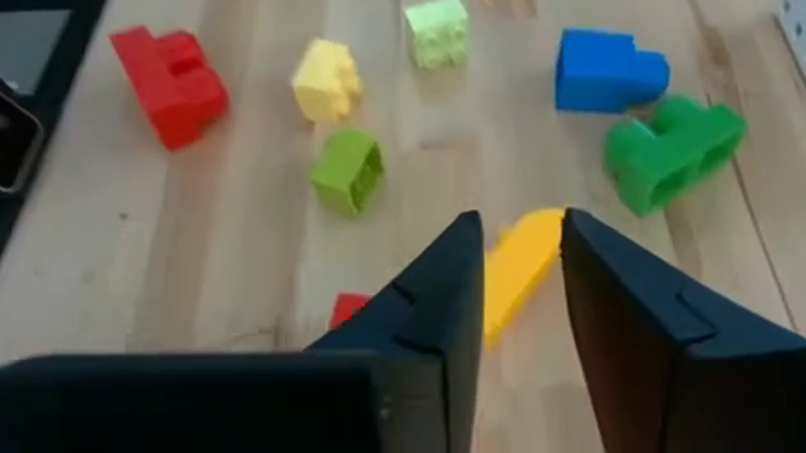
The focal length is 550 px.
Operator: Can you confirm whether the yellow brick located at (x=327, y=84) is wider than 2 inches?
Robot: Nope.
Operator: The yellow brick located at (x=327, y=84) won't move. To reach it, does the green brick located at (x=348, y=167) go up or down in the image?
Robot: Up.
